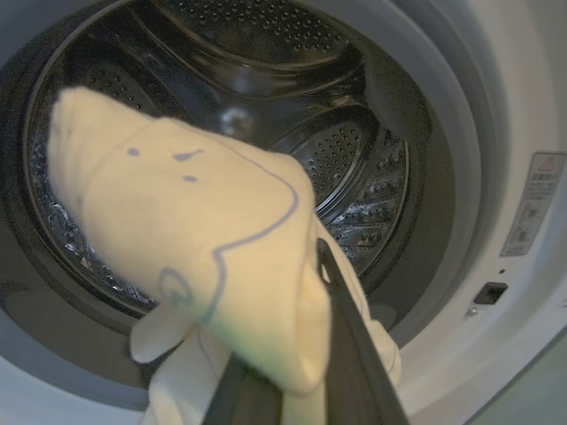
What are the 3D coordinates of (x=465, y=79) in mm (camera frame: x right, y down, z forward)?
(84, -61, 124)

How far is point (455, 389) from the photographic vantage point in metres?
0.252

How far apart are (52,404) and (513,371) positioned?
37.9 centimetres

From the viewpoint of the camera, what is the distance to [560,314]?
20.5cm

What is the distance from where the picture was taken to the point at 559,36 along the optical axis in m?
0.115

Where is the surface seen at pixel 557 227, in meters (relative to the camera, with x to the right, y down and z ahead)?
(0.187, 0.011, 0.178)

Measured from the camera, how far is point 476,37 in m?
0.115

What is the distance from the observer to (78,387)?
214mm

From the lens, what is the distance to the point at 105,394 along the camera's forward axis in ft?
0.737

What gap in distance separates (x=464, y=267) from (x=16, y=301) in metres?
0.296

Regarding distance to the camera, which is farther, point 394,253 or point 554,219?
point 394,253

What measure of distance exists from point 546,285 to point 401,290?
10.7 cm

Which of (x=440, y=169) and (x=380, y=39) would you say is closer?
(x=380, y=39)

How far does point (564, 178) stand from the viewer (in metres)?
0.158

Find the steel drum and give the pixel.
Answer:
(342,153)

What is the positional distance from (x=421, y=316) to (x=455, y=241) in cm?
6.8

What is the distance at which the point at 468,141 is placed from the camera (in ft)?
0.455
